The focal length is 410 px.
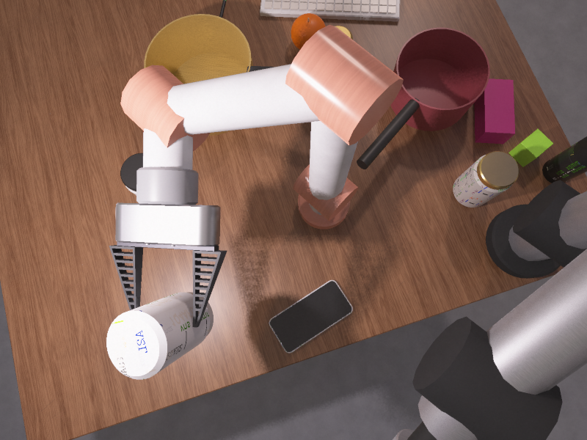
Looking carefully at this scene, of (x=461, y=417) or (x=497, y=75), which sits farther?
(x=497, y=75)

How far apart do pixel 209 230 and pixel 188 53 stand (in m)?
0.552

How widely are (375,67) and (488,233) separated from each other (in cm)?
53.3

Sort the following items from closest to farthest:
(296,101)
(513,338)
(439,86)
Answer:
1. (296,101)
2. (513,338)
3. (439,86)

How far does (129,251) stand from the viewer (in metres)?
0.808

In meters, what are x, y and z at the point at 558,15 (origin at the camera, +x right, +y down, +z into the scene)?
(1.008, -0.777, 1.569)

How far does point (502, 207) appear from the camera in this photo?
79.8 cm

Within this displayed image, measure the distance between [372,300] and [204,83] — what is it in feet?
1.647

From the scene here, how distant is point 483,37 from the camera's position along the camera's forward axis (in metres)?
0.877

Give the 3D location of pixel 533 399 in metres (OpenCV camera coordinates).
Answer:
(0.241, 0.180, 0.415)

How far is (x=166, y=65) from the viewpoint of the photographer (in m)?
0.847

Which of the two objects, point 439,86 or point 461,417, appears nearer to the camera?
point 461,417

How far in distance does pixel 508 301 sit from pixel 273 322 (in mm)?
953

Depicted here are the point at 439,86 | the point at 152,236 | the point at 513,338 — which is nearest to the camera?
the point at 513,338

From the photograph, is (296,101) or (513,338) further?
(513,338)

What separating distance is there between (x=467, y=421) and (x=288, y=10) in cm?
83.2

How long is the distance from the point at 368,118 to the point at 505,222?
50.5 cm

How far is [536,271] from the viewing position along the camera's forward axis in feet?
2.412

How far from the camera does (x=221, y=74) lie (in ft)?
2.881

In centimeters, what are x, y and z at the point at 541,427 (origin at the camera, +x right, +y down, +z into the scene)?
(24.6, 20.5, 40.8)

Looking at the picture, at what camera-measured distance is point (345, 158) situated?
49.8cm

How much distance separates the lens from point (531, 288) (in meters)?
1.358

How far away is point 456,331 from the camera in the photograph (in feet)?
1.564
